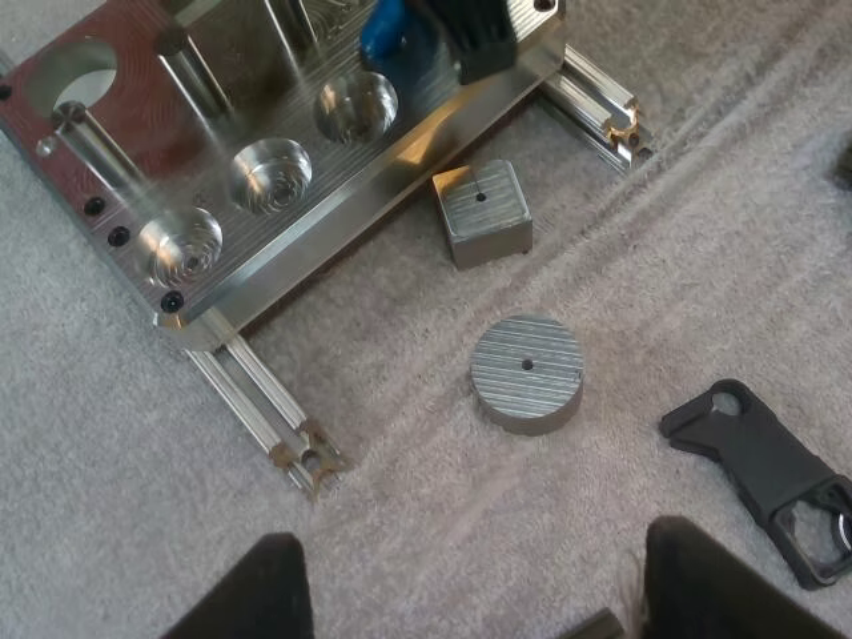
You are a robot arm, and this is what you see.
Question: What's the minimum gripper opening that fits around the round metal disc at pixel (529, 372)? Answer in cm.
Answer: 4.7 cm

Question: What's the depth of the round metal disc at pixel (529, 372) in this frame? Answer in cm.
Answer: 35.5 cm

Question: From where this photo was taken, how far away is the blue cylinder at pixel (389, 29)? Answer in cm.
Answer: 38.2 cm

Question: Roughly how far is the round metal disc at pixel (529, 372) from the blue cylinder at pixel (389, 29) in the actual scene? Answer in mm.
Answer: 174 mm

